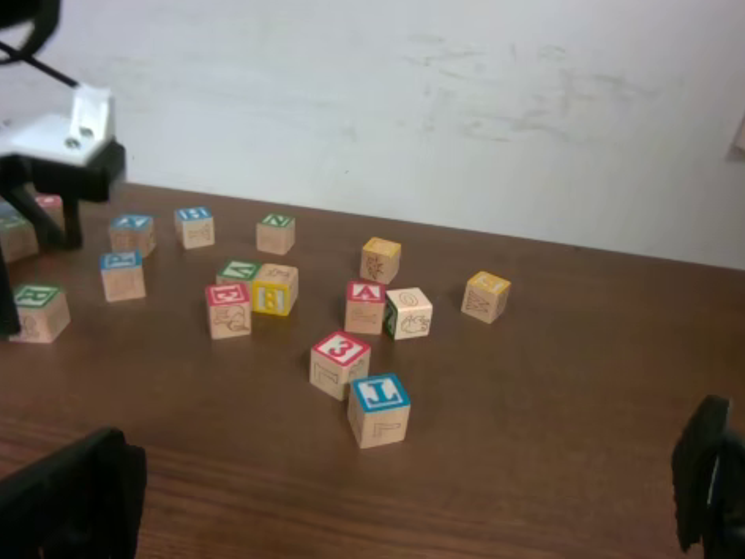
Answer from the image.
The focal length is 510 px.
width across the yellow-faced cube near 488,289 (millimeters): 38
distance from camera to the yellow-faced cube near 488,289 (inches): 17.5
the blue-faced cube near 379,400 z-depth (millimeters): 310
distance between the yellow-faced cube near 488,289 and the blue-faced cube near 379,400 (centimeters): 17.6
